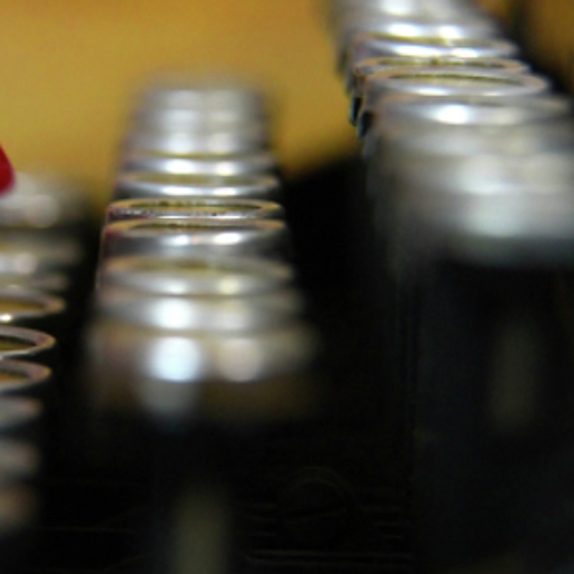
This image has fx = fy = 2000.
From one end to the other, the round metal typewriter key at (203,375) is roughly 15 millimeters.
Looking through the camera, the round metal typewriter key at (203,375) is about 126 millimeters away.
